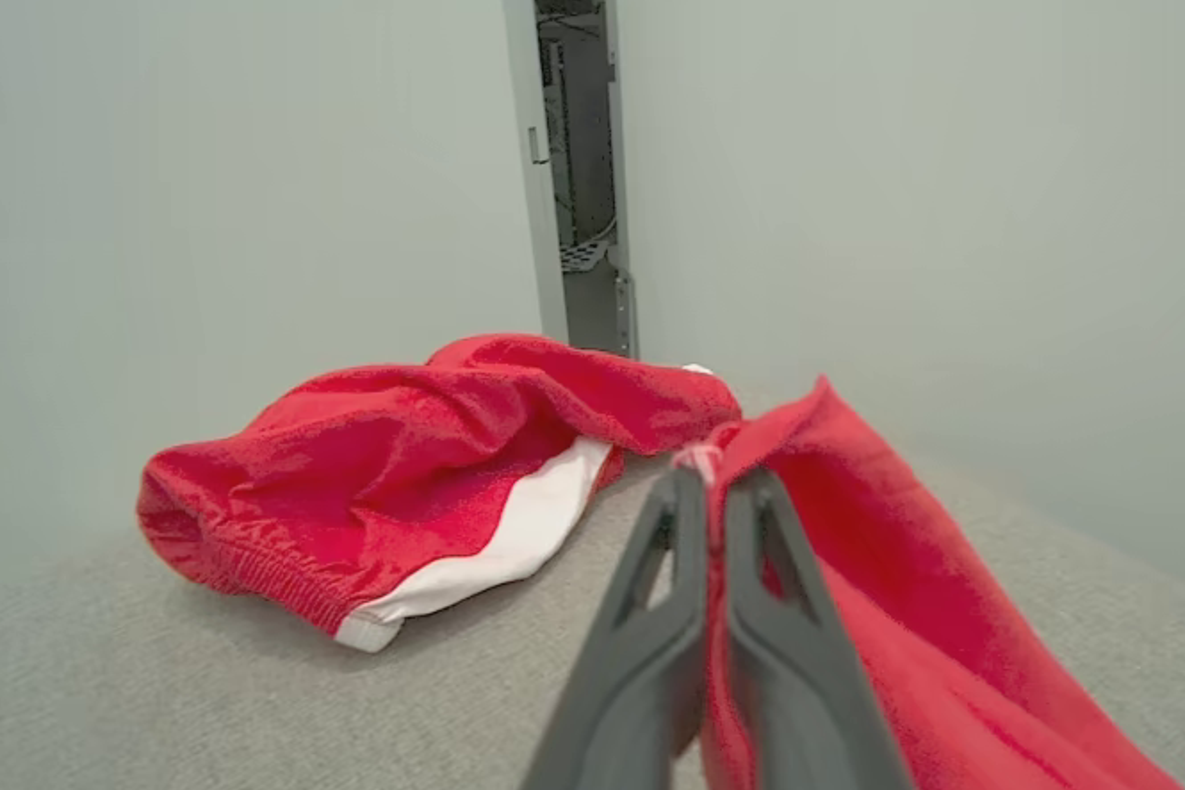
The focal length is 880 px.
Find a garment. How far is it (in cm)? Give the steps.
Location: (387, 500)
Opposite edges: (201, 583), (652, 366)
Size in the image = √((652 - 201)² + (583 - 366)²) = 500 px
Real size ≈ 21.9 cm
Distance from the camera = focal length × real size / size in the image = 880 × 21.9 / 500 = 38.5 cm
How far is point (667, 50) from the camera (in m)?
0.972
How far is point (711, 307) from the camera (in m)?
1.048
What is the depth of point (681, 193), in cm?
103.0
